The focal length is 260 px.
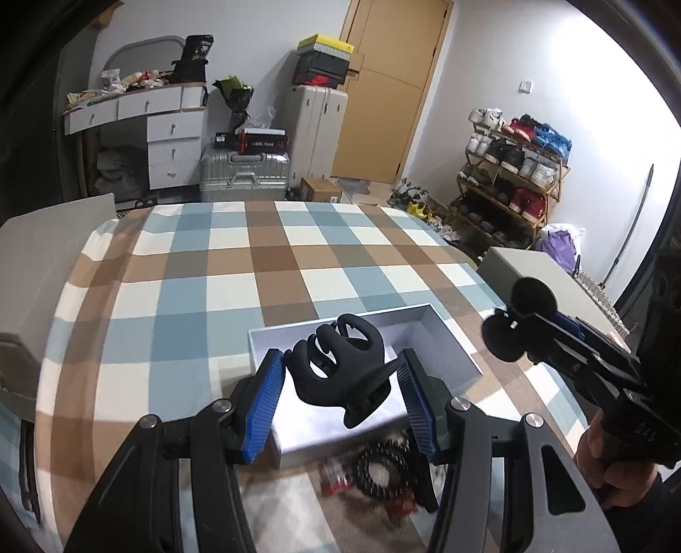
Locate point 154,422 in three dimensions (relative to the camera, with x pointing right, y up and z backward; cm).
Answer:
(-6.0, -4.2, -6.1)

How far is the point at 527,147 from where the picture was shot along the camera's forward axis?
100.5 cm

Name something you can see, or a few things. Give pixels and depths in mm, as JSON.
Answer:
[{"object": "open box", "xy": [443, 340], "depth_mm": 243}, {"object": "checked bed", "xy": [213, 276], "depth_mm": 306}]

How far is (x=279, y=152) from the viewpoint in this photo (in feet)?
3.876

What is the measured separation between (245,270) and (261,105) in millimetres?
1769

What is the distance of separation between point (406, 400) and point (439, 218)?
1841 millimetres

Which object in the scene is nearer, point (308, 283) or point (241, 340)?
point (241, 340)

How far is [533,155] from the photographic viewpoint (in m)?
1.028

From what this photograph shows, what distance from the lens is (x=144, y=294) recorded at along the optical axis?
253 millimetres

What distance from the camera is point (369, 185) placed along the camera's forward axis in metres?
2.141

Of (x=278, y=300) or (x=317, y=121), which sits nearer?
(x=278, y=300)

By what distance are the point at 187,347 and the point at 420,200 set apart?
1977 mm

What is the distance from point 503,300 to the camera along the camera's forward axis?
44.7 centimetres

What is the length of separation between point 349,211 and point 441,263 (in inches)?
8.81

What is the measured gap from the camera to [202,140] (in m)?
1.142

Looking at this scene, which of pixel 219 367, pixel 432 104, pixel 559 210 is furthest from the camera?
pixel 432 104

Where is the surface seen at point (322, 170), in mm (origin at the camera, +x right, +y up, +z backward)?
(-113, 753, -1514)

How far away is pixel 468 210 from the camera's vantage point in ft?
4.892
